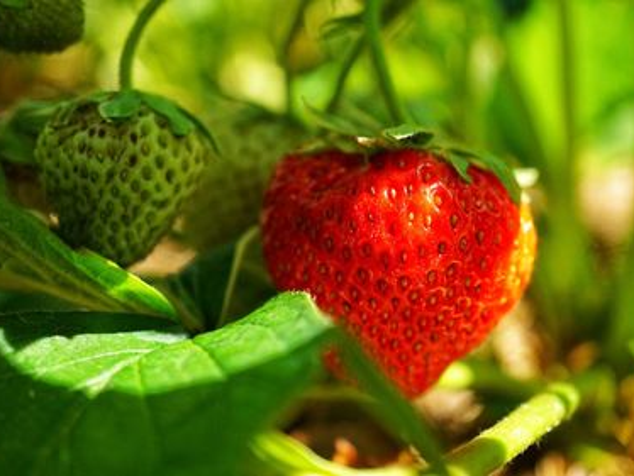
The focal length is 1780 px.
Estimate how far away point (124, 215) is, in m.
0.223
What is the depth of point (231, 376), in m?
0.179
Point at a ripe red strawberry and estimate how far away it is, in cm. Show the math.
Pixel: (400, 251)
Endpoints: (265, 197), (516, 302)
Span in pixels = sqrt((516 - 265)^2 + (302 - 197)^2) = 272 px
True span ≈ 3.4 cm
Depth = focal length * true span / span in pixels = 1780 * 3.4 / 272 = 22.2 cm
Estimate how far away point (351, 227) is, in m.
0.221
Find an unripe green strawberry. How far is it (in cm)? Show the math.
Pixel: (117, 177)
Endpoints: (36, 156), (189, 195)
Span in pixels = sqrt((189 - 36)^2 + (195 - 156)^2) = 158 px
True span ≈ 2.0 cm
Depth = focal length * true span / span in pixels = 1780 * 2.0 / 158 = 22.5 cm
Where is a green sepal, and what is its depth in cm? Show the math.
Pixel: (407, 139)
Endpoints: (311, 117), (516, 178)
Span in pixels = sqrt((516 - 311)^2 + (178 - 117)^2) = 214 px
True span ≈ 2.7 cm
Depth = focal length * true span / span in pixels = 1780 * 2.7 / 214 = 22.5 cm
